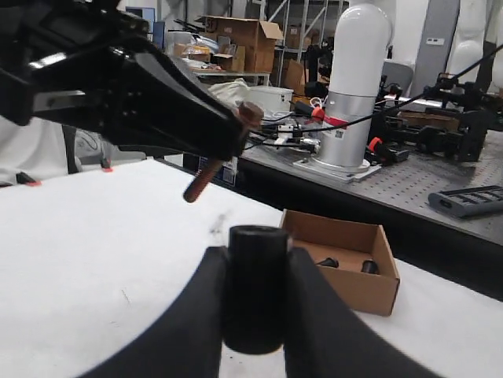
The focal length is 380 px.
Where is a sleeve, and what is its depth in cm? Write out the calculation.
Pixel: (255, 299)
Edge pixels: (251, 354), (258, 225)
Apparent size = sqrt((258 - 251)^2 + (354 - 225)^2) = 129 px
True size ≈ 3.6 cm
Depth = focal length * true size / apparent size = 380 * 3.6 / 129 = 10.6 cm
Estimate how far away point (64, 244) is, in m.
0.509
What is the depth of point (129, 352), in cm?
6.5
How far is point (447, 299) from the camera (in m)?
0.506
